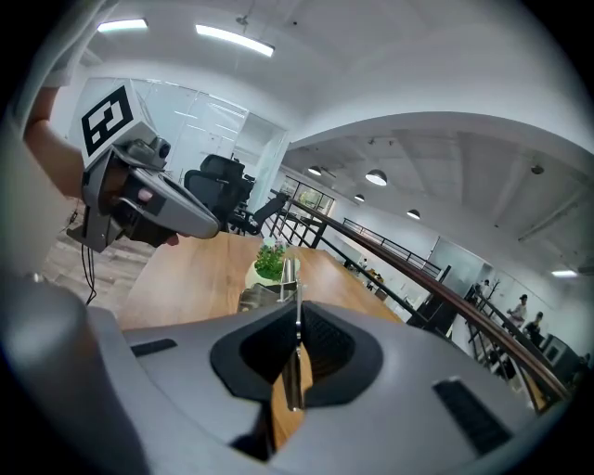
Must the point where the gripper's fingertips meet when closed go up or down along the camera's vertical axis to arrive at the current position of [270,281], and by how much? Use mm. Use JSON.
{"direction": "down", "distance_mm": 87}

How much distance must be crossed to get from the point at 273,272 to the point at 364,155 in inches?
196.55

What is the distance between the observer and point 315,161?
558.4 cm

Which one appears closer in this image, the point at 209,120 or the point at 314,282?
the point at 314,282

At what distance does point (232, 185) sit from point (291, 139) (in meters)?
2.545

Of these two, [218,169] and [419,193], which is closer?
[218,169]

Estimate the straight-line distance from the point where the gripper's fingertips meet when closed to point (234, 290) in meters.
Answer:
0.363

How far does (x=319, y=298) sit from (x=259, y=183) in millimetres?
3380

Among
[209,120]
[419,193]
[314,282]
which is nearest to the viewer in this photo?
[314,282]

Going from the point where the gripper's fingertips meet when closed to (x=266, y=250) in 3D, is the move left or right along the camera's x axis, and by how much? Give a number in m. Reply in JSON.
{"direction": "left", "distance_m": 0.090}

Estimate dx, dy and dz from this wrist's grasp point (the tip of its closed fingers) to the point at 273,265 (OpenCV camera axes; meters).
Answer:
(-0.071, 0.043, 0.294)

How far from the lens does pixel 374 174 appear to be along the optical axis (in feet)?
8.900

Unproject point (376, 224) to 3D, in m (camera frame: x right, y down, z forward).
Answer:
(3.392, -0.372, 5.745)

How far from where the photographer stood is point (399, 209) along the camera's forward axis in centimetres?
478.4

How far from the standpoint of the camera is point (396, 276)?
4209mm

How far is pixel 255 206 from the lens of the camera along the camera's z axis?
10.720ft

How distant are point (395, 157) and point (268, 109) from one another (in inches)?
136.87

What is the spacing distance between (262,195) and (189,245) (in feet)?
9.518

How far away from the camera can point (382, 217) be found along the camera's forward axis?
5524 millimetres

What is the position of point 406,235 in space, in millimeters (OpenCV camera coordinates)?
(4078, 70, 4568)

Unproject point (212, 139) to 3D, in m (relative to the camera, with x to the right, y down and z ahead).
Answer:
(-1.750, -1.872, 2.208)

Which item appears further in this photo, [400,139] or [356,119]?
[400,139]

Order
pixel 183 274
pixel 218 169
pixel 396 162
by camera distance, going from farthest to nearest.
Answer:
pixel 396 162, pixel 218 169, pixel 183 274

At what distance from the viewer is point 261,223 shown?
206.6cm

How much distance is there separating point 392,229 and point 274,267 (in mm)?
6069

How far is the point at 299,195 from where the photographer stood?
5973 mm

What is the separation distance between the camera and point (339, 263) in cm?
95.9
